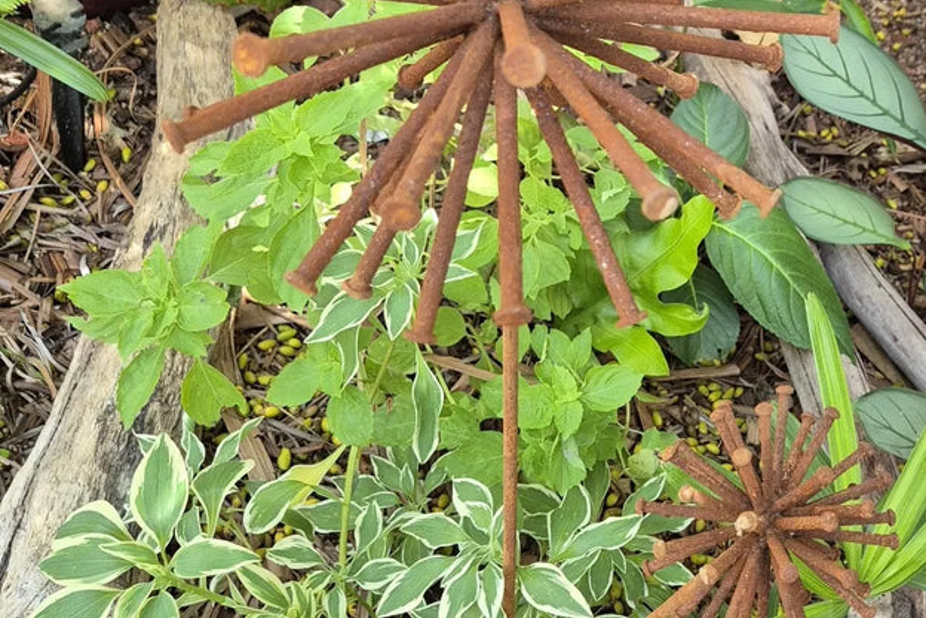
Input: Compute the depth of the rusty nail at pixel (451,213) in camera coordinates. Tell me briefly.
Output: Somewhere near 62cm.
Input: Taking 200cm as the threshold, is pixel (474,516) beyond it from the camera? Return a boolean.
Output: False
Input: Range to pixel (11,370)? Tell me briefly.
Output: Its depth is about 121cm.
Input: Is pixel (18,583) in excess of 200cm from the lens? Return a boolean.
Output: False
Input: depth of pixel (845,216)
Tell me briefly.
Output: Pixel (845,216) sits about 128cm away.
